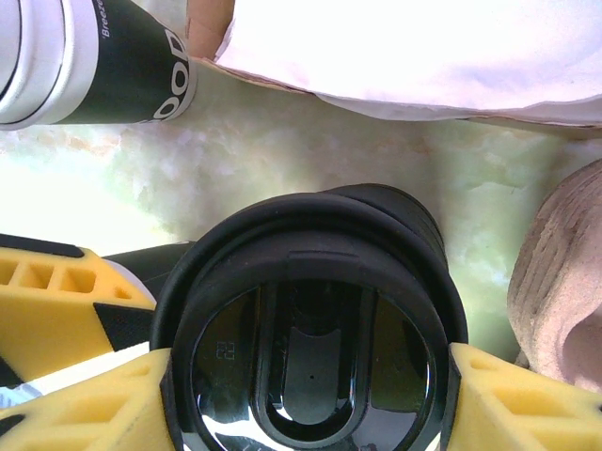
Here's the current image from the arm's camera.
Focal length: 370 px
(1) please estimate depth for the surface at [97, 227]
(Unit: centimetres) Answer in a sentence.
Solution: Along the camera's viewing axis, the surface at [97, 227] is 30.5cm out.
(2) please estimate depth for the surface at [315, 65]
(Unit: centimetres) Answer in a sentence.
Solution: Along the camera's viewing axis, the surface at [315, 65] is 18.9cm out.
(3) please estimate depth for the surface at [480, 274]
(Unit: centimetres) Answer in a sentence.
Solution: Along the camera's viewing axis, the surface at [480, 274] is 21.6cm out.
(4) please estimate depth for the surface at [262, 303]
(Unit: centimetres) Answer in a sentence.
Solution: Along the camera's viewing axis, the surface at [262, 303] is 8.5cm out.
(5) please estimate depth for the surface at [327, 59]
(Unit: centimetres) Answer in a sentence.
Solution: Along the camera's viewing axis, the surface at [327, 59] is 18.7cm out.
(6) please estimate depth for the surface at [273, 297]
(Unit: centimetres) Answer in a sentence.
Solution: Along the camera's viewing axis, the surface at [273, 297] is 8.5cm out.
